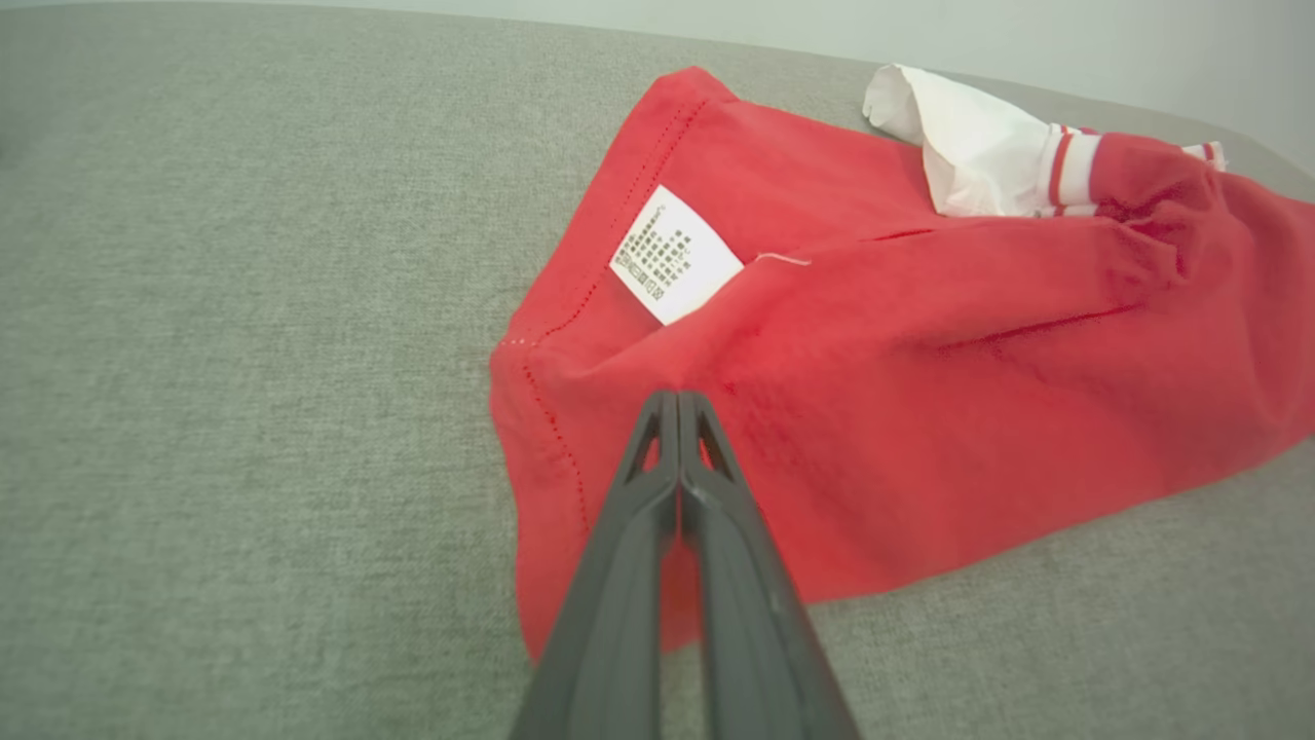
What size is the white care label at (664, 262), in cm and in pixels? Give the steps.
Actual span ~ 2.7 cm
Edge pixels: (633, 294), (705, 222)
Span in the image = sqrt((705 - 633)**2 + (294 - 222)**2) = 102 px
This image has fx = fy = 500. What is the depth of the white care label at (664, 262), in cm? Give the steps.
Distance from the camera = focal length * actual span / span in the image = 500 * 2.7 / 102 = 13.2 cm
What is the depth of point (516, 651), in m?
0.104
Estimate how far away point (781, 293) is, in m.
0.129
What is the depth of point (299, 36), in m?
0.228
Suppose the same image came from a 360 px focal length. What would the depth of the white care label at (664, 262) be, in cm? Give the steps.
Distance from the camera = focal length * actual span / span in the image = 360 * 2.7 / 102 = 9.5 cm
